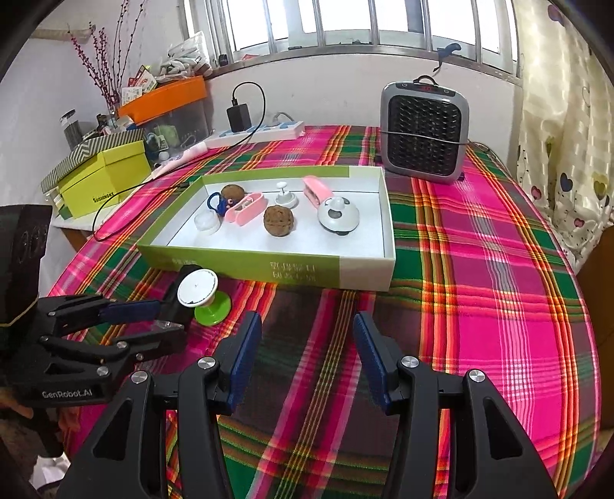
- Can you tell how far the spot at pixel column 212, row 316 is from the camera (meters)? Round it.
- roughly 0.17 m
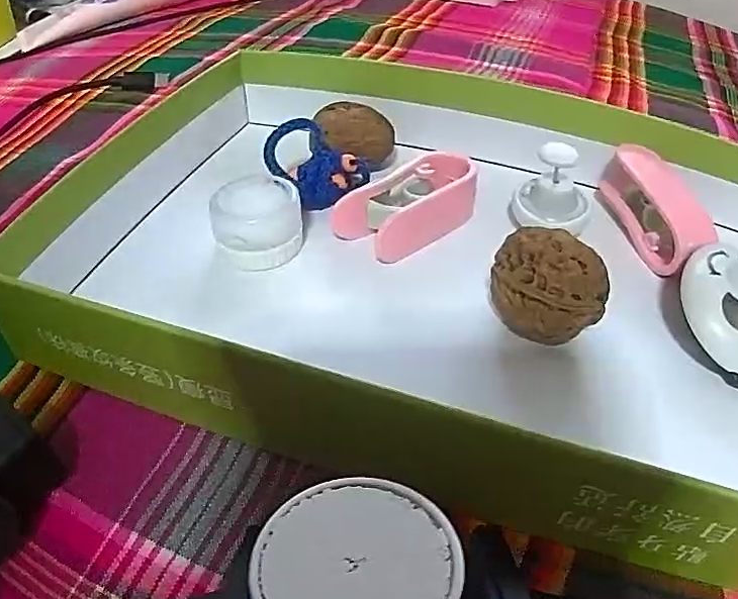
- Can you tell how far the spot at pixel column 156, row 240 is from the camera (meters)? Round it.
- roughly 0.20 m
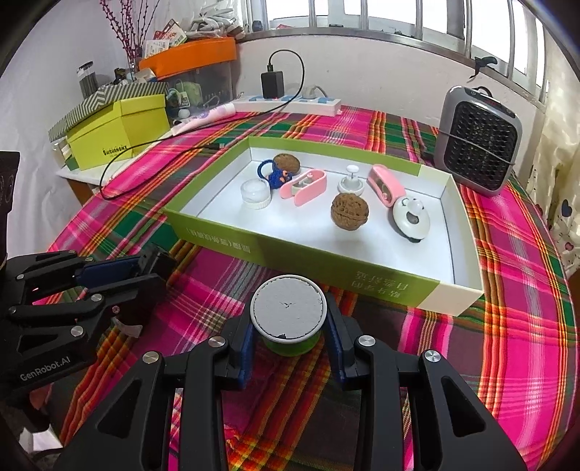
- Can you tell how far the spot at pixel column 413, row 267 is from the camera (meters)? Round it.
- roughly 0.15 m
